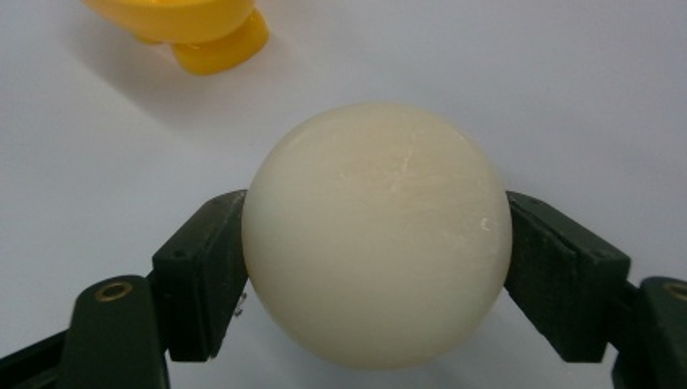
<question>Range to pixel (357, 239)?</question>
<answer>77 mm.</answer>
<question>Range to pixel (52, 299)?</question>
<answer>148 mm.</answer>
<question>Range to pixel (572, 282)?</question>
<answer>67 mm.</answer>
<question>Range to pixel (475, 20)?</question>
<answer>188 mm.</answer>
<question>Range to pixel (344, 205)?</question>
<answer>78 mm.</answer>
<question>Range to pixel (341, 130)?</question>
<answer>82 mm.</answer>
<question>Find the distance between pixel (170, 96) and the camera.</question>
<answer>185 mm.</answer>
<question>Please give distance of pixel (572, 282) from pixel (341, 130).</question>
<answer>57 mm.</answer>
